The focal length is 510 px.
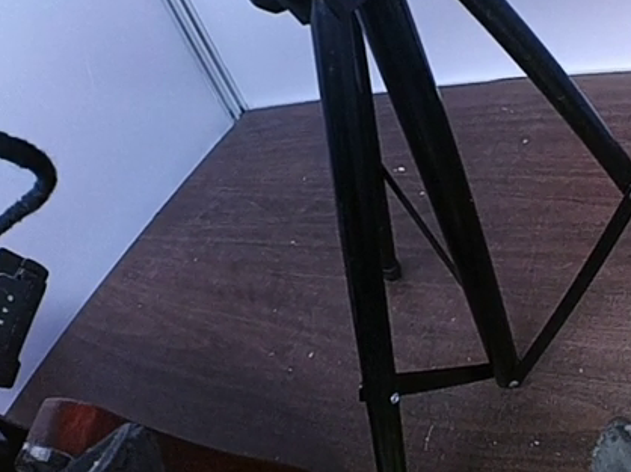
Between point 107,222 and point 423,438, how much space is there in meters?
0.57

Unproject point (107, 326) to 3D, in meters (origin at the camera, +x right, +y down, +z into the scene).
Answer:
(-0.247, 0.110, 0.573)

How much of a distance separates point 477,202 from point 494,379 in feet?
0.62

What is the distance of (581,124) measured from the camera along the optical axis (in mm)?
186

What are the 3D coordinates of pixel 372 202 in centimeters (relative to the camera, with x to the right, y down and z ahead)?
(1.8, -1.1, 16.6)

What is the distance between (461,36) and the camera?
60.4cm

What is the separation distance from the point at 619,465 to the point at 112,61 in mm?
789

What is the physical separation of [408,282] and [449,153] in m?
0.24

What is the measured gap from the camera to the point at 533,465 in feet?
0.91

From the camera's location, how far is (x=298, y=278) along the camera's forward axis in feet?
1.63

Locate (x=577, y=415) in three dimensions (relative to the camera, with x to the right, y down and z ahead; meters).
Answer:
(0.163, 0.119, 0.284)

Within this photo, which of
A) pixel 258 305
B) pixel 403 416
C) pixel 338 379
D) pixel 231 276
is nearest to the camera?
pixel 403 416

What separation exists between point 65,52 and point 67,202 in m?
0.21

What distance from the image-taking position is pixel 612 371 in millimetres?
292

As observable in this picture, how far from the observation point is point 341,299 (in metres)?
0.45

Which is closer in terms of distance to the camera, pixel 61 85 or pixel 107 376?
pixel 107 376

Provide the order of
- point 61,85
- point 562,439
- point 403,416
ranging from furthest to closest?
point 61,85, point 403,416, point 562,439

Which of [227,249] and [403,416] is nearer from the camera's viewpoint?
[403,416]

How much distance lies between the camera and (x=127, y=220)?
0.76 m

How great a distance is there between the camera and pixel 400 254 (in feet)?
1.51

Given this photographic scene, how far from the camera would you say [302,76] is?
2.580 ft
